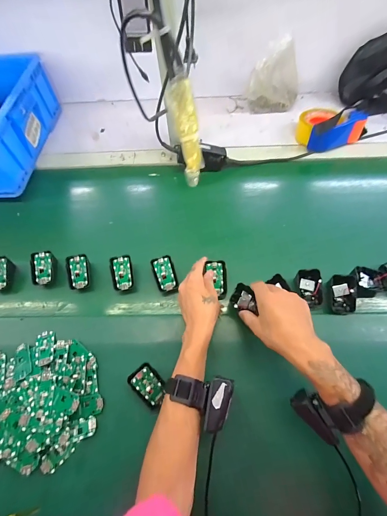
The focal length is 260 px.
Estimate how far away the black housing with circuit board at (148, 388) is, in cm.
41.1
